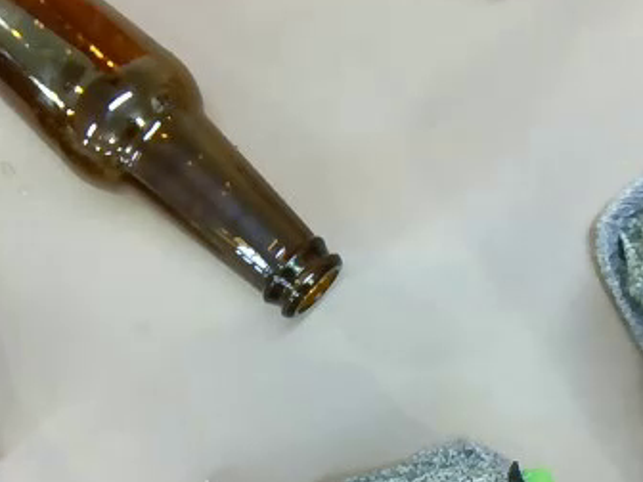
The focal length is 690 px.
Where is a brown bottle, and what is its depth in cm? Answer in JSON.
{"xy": [98, 87], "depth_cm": 21.8}
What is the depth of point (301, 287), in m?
0.212
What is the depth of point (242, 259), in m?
0.215
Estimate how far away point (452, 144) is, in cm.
24.5
